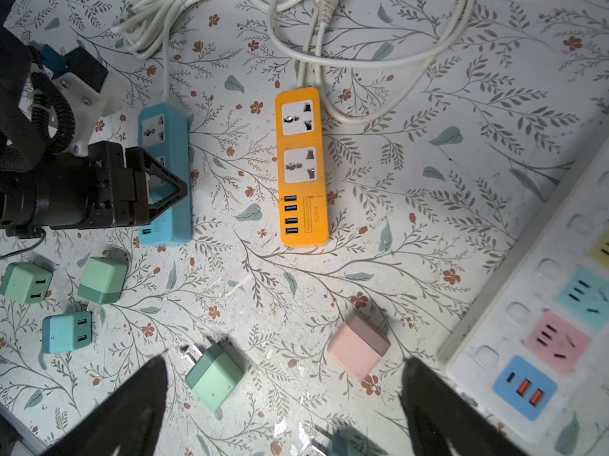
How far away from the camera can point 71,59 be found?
0.204 meters

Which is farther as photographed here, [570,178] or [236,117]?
[236,117]

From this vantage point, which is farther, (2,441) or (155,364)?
(2,441)

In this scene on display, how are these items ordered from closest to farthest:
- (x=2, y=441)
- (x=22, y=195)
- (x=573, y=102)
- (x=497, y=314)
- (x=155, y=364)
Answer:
(x=155, y=364) → (x=22, y=195) → (x=497, y=314) → (x=573, y=102) → (x=2, y=441)

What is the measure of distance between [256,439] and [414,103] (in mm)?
376

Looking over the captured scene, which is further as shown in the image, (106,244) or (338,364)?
(106,244)

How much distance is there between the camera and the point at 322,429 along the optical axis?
0.265 metres

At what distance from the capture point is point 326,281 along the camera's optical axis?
0.281 meters

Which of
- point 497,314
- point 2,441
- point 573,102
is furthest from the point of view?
point 2,441

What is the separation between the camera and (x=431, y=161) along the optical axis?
0.920 ft

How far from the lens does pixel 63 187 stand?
18.5cm

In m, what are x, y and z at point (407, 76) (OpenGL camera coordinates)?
(0.113, 0.158, -0.295)

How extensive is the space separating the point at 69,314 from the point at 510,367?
1.494 ft

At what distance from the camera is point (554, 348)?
22.1 centimetres

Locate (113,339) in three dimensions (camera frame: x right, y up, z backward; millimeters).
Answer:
(-238, -130, -308)

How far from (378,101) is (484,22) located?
0.132 metres

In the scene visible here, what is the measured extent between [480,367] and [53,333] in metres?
0.450

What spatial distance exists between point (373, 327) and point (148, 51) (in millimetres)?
439

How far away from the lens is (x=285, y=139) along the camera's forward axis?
0.274 metres

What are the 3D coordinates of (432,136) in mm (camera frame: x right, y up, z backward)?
(133, 91, -283)

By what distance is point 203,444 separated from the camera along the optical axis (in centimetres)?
27.8

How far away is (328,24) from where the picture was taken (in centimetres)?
29.7

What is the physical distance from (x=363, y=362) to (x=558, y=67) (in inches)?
12.99
